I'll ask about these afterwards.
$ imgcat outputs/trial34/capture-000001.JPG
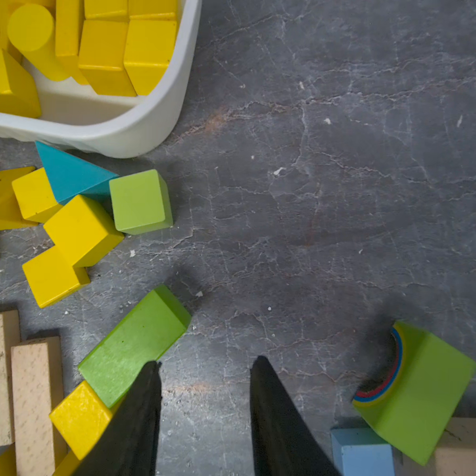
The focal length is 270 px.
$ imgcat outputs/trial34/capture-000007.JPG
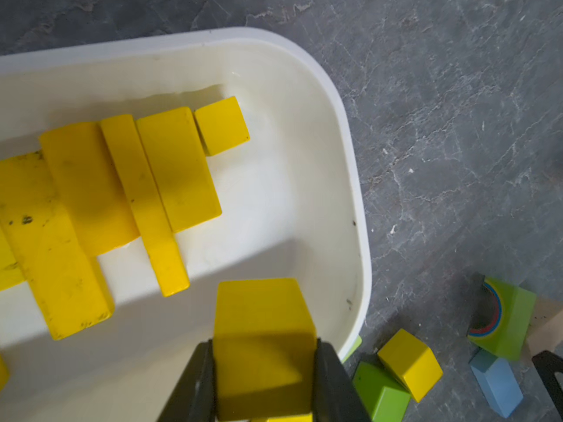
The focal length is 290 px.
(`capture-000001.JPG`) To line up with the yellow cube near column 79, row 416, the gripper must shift left.
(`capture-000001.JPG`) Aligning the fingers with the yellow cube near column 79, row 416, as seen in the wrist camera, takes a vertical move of sixty-six millimetres down.
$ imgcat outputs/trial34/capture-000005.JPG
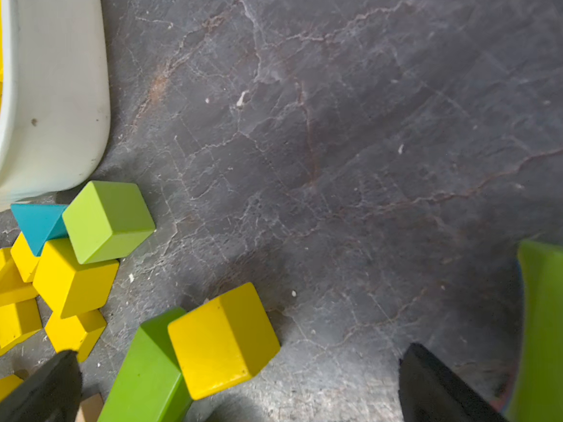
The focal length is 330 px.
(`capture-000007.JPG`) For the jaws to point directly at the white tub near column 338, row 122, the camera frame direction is up.
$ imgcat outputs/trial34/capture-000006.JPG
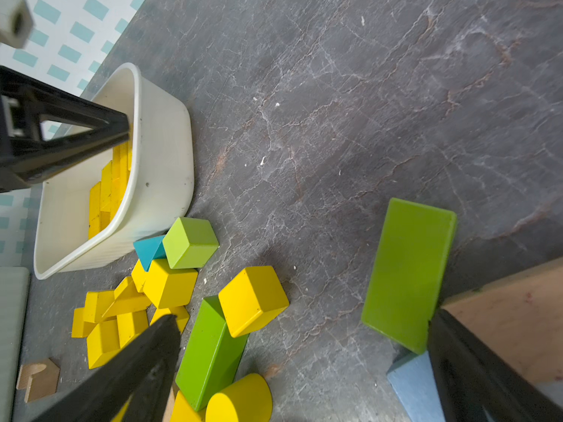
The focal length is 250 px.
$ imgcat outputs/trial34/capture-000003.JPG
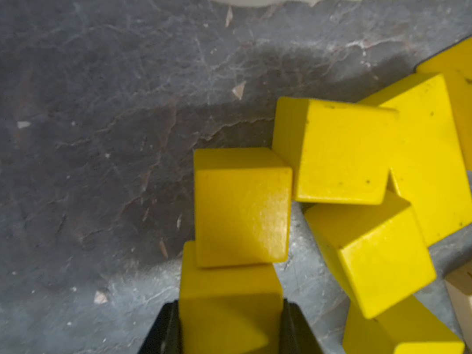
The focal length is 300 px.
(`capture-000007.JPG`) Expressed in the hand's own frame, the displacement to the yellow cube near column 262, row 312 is zero millimetres to the right, fourteen millimetres up and six millimetres forward.
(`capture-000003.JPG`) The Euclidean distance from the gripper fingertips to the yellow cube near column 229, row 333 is fourteen millimetres.
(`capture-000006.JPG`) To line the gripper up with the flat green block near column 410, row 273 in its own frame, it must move eight millimetres up.
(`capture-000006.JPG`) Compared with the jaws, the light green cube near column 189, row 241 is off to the left.
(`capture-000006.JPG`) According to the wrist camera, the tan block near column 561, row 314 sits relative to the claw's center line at fourteen millimetres up.
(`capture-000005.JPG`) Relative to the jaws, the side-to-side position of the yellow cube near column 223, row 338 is five millimetres to the left.
